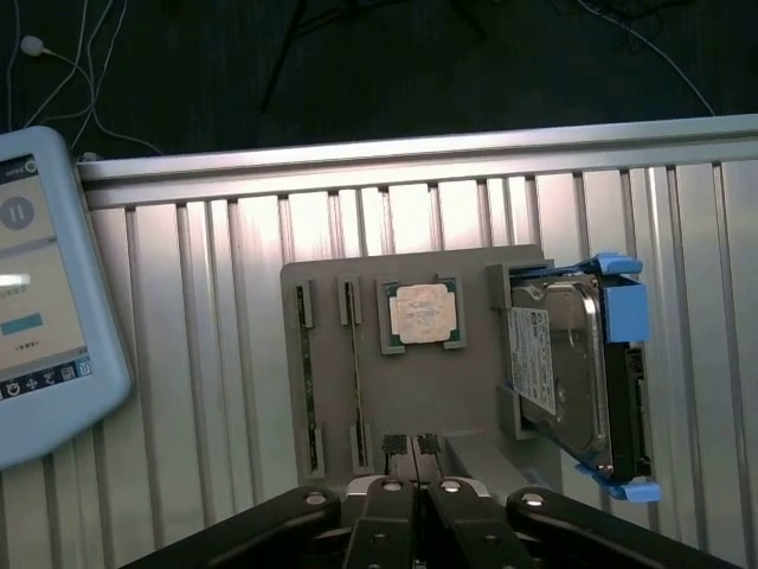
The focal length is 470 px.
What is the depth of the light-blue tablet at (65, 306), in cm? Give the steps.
True size ≈ 21.2 cm
Edge pixels: (65, 145), (65, 440)
Apparent size = 440 - 145 = 295 px
Depth = focal length * true size / apparent size = 470 * 21.2 / 295 = 33.8 cm
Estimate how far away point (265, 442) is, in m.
0.363
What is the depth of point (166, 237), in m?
0.365
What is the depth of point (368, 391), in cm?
36.1
